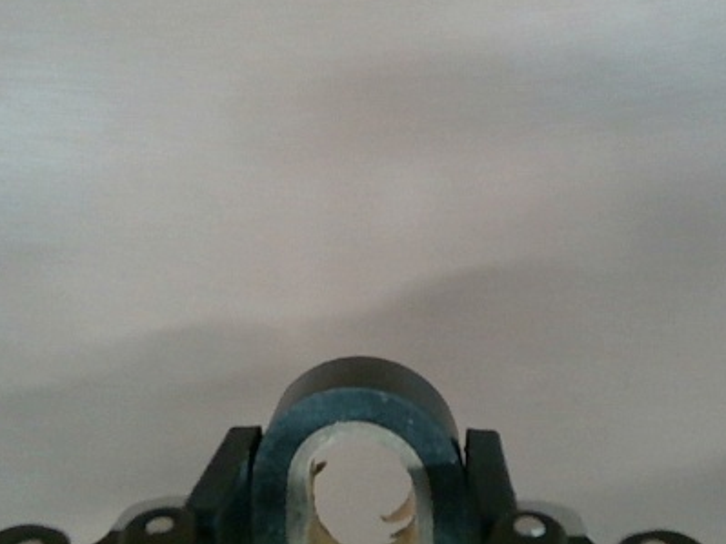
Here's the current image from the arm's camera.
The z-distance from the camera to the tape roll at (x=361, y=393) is 13.7cm.
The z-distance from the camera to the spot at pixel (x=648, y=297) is 24.2cm.
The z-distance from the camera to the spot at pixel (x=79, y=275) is 22.1cm.
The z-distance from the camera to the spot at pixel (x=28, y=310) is 22.2cm.
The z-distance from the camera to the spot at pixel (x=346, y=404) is 13.7cm.
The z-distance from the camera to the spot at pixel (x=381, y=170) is 22.3cm.
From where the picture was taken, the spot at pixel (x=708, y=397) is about 25.2cm away.
